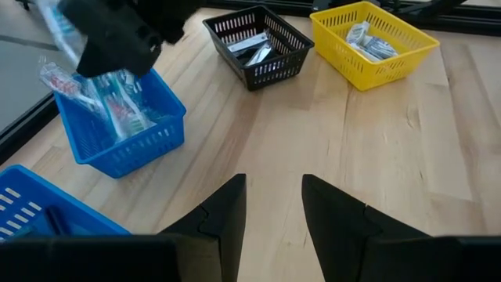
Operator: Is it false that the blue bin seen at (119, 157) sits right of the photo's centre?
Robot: yes
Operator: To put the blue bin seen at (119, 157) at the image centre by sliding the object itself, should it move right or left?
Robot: right
